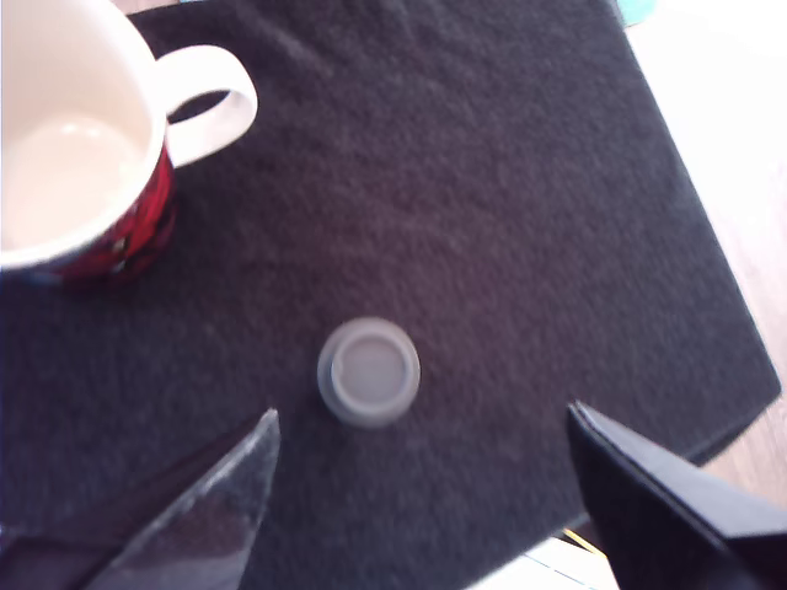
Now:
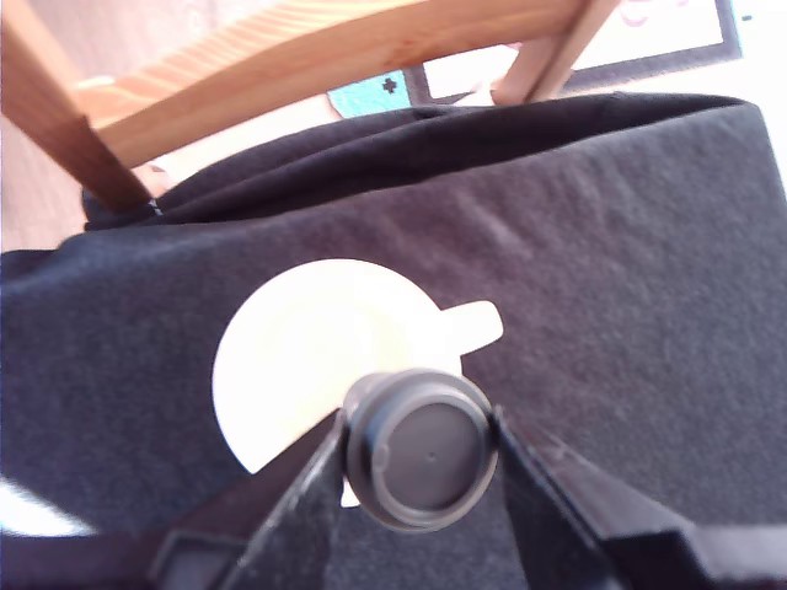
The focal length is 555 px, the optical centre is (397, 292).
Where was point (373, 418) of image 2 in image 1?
moved
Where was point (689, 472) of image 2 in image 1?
[541, 306]
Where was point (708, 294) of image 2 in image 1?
[542, 114]
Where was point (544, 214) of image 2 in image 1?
[343, 28]
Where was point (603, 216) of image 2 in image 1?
[412, 32]
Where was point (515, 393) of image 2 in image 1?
[328, 227]
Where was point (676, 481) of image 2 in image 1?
[528, 316]
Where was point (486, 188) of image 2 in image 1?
[273, 1]
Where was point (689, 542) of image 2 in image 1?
on the gripper
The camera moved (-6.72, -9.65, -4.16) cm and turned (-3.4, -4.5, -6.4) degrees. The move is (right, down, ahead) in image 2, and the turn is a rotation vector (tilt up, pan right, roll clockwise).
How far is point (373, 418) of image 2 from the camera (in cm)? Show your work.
Same point in image 1: it moved, so can't triangulate
Depth: about 11.7 cm
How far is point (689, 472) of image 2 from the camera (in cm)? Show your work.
Same point in image 1: (541, 306)
Lens distortion: small
With the camera's turn undone = (541, 306) rotated by (3.4, 4.5, 6.4) degrees = (588, 292)
Disparity in y = 292 - 472 = -180 px
Pixels from centre = 292 - 292 = 0 px
Depth = (focal length * move down - pixels from centre * move ahead) / disparity = (555 * (-9.65) - 0 * (-4.16)) / (-180) = (-5355.75 - 0) / (-180) = -5355.75 / (-180) = 29.8 cm
